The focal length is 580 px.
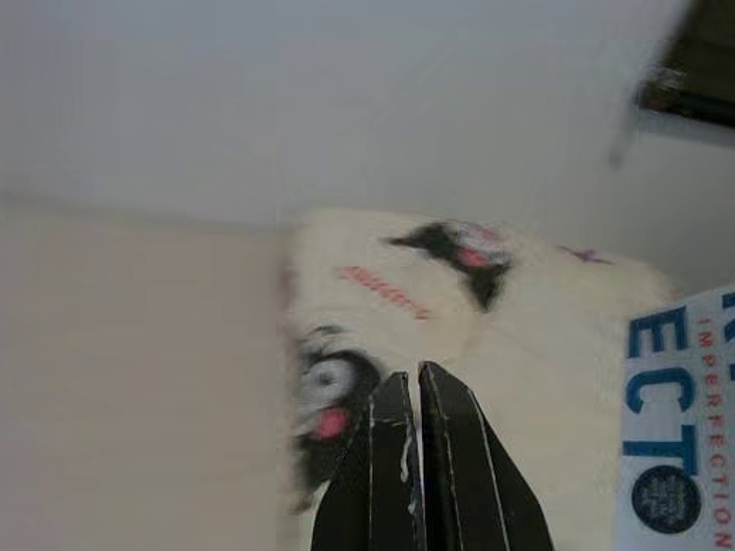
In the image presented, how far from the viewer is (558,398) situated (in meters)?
0.666

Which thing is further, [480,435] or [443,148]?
[443,148]

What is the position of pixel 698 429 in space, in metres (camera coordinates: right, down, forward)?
(0.153, 0.072, 0.262)

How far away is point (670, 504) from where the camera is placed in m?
0.274

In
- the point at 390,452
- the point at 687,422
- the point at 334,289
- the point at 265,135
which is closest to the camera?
the point at 390,452

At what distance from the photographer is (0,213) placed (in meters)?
0.849

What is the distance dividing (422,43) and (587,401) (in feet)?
1.810

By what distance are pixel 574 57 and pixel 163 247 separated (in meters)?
0.693

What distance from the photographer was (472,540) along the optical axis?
69 mm

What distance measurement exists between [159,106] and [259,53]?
6.68 inches

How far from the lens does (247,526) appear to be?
523 mm

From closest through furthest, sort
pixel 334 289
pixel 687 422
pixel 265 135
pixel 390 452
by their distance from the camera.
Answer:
1. pixel 390 452
2. pixel 687 422
3. pixel 334 289
4. pixel 265 135

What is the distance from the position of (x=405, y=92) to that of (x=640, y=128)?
1.341ft

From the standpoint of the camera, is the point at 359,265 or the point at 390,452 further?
the point at 359,265

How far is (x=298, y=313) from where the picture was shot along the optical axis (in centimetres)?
73.6

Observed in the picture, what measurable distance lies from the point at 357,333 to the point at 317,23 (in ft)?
1.495

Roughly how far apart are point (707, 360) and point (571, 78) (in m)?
0.743

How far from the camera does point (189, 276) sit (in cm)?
82.4

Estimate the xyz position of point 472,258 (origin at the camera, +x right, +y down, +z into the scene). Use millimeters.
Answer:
(158, -25, 870)

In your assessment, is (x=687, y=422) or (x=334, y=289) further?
(x=334, y=289)

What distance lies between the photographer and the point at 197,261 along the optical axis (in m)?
0.856

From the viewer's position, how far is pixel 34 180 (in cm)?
89.2

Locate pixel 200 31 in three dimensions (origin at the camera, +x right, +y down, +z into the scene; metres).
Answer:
(-0.235, -0.342, 0.811)
